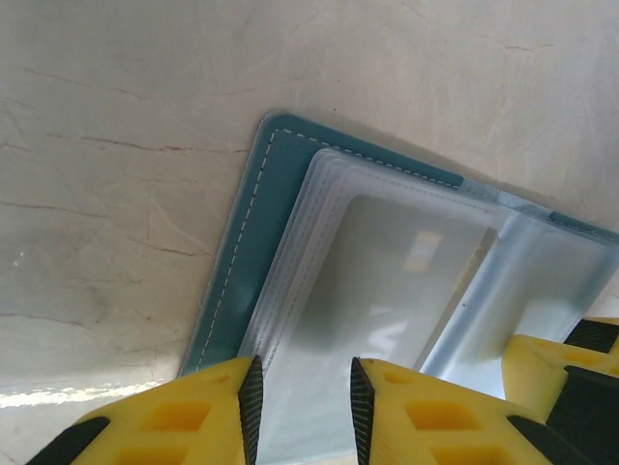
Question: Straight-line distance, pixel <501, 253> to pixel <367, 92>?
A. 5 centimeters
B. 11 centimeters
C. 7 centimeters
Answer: C.

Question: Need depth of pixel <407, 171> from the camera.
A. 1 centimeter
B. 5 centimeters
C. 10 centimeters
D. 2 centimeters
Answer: C.

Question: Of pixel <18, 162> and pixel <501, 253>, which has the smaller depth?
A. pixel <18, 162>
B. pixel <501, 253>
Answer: A.

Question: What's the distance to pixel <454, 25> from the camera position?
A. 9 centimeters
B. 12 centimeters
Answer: A.

